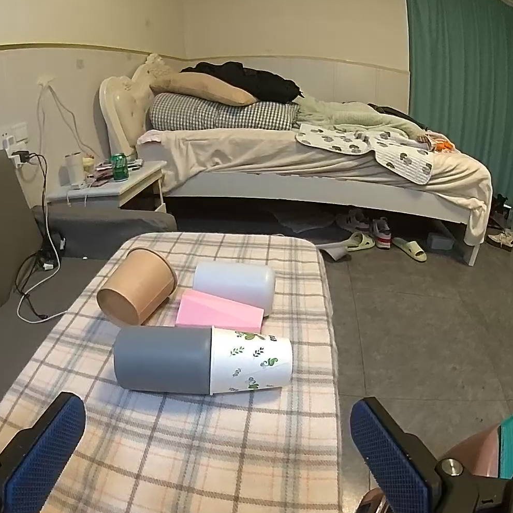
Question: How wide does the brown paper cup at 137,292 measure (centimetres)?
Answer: Approximately 8.0 cm

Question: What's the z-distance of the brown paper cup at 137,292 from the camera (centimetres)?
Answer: Approximately 39.9 cm

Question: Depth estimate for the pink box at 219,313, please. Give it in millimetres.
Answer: Approximately 362 mm

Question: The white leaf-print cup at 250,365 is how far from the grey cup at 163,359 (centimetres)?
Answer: Approximately 8.4 cm

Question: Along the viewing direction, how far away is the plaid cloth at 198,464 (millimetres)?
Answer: Approximately 272 mm

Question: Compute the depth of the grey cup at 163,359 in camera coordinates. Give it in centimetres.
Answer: Approximately 30.4 cm

